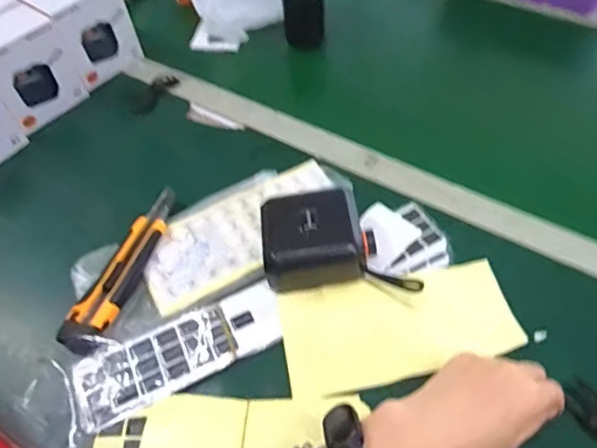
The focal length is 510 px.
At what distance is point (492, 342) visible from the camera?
1.416 ft

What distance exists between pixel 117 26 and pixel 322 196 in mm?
419

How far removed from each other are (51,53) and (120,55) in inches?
3.93

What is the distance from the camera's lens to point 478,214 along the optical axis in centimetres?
54.8

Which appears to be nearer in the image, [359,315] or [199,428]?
[199,428]

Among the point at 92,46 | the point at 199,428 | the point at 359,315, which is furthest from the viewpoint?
the point at 92,46

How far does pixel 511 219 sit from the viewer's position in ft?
1.76

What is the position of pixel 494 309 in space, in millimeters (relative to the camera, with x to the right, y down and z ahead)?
(178, 77, 451)

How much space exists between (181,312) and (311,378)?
137 millimetres

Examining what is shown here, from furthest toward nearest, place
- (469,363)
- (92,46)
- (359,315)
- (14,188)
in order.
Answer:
(92,46), (14,188), (359,315), (469,363)

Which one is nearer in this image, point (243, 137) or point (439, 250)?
point (439, 250)

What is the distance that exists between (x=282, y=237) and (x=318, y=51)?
1.422ft

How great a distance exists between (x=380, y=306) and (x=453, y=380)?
121 millimetres

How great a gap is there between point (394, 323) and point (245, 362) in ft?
0.44

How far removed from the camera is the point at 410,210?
1.742ft

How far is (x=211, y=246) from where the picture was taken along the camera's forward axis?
52.9cm

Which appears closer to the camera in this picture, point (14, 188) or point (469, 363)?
point (469, 363)

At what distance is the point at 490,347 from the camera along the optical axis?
43.0 cm

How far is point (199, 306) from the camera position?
19.21 inches

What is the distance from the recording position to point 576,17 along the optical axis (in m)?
0.74

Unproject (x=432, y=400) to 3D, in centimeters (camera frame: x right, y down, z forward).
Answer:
(9.3, 12.0, 34.5)

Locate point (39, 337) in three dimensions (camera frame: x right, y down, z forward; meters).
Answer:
(-0.233, 0.104, 0.492)

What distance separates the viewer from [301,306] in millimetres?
470
